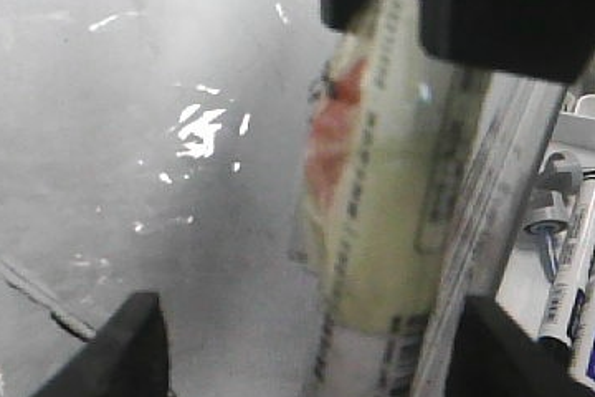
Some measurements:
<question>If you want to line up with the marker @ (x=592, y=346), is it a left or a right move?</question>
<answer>right</answer>
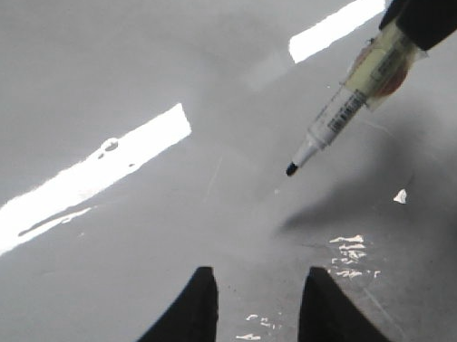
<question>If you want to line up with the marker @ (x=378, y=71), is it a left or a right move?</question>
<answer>right</answer>
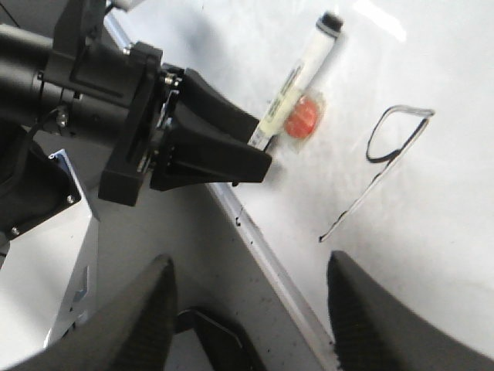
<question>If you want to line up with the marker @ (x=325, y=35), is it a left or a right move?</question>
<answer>right</answer>
